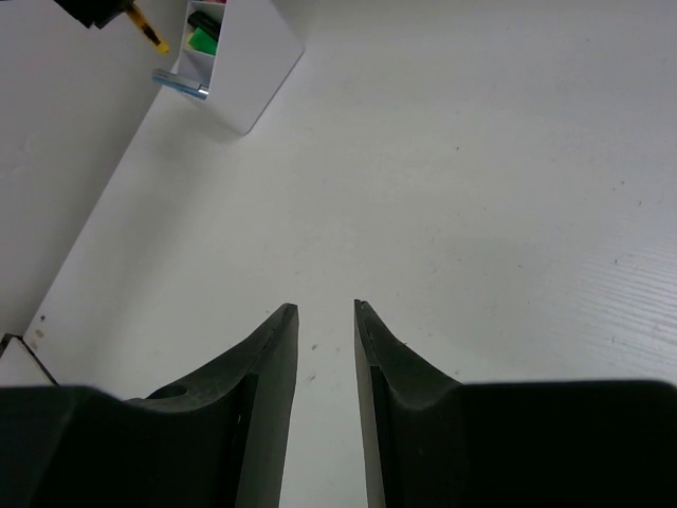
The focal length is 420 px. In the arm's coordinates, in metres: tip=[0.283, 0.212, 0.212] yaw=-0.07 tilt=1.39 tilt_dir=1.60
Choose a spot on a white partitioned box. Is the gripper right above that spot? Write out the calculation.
White partitioned box: pixel (259, 50)
Where the gripper would land: (468, 392)
Offset right in the image ≈ -0.166 m
Offset up in the image ≈ 0.396 m
Image right, in the arm's axes = (cos(yaw), sin(yaw)) = (cos(-0.07), sin(-0.07)) = (0.998, -0.070)
Image up, in the arm's axes = (-sin(yaw), cos(yaw)) = (0.070, 0.998)
Move = offset right · image right + offset up · image up = -0.166 · (0.998, -0.070) + 0.396 · (0.070, 0.998) = (-0.138, 0.407) m
New position = tip + move = (0.283, 0.212) + (-0.138, 0.407) = (0.145, 0.619) m
Length of the move = √((-0.138)² + 0.407²) = 0.430 m
Lined up (within 0.02 m)? 0.430 ≥ 0.02, so no
